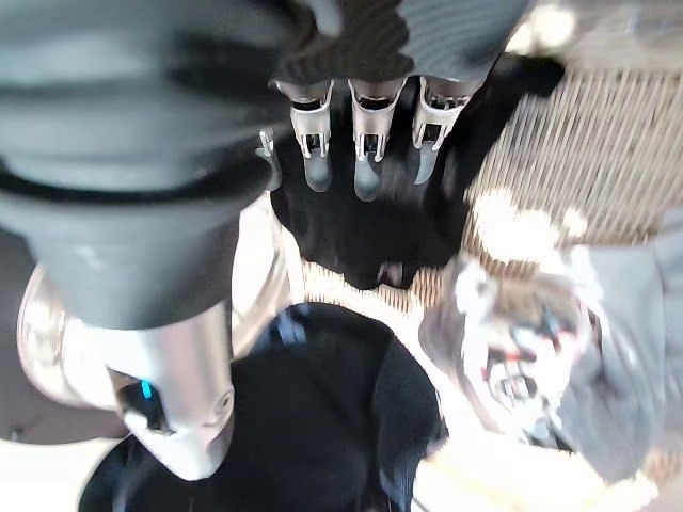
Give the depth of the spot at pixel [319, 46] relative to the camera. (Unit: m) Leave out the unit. 0.064
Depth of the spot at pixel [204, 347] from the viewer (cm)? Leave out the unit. 6.8
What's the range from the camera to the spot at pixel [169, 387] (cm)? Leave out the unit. 6.8
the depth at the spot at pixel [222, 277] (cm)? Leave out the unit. 6.5
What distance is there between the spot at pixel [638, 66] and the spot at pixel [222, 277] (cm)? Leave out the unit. 21.7
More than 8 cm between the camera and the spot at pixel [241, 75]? no
